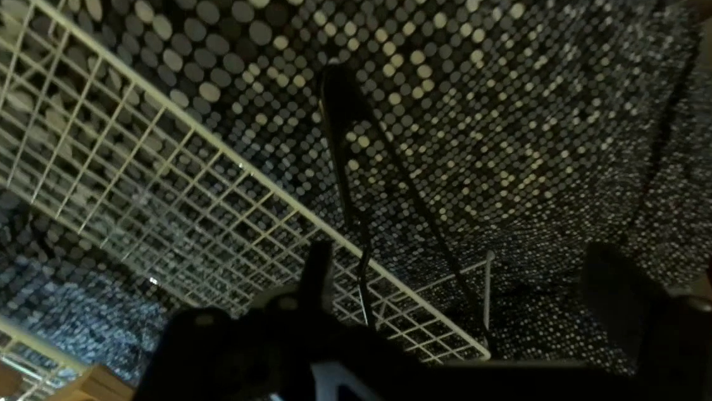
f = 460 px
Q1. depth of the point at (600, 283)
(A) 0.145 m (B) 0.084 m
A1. A

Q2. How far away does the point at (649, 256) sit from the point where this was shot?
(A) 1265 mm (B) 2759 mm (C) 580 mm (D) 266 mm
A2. C

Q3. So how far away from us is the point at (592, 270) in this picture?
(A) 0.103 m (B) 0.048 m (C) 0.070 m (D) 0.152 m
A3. D

